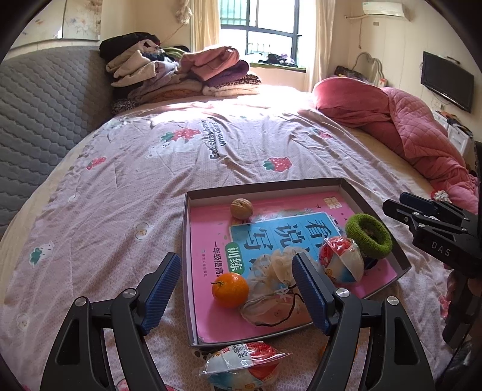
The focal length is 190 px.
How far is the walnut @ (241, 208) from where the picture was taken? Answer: 27.3 centimetres
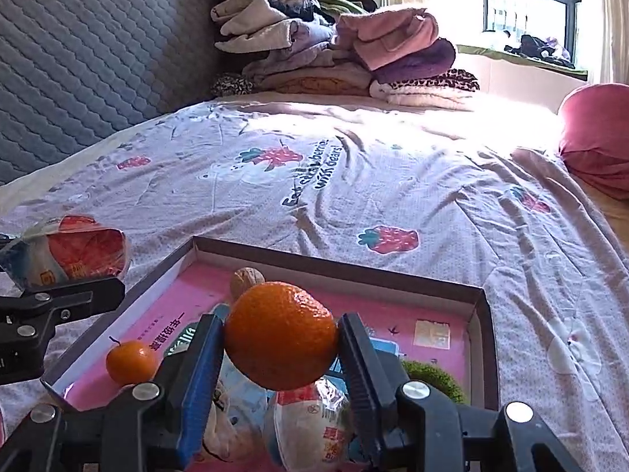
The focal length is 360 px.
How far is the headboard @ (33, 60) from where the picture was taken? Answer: 63.0 centimetres
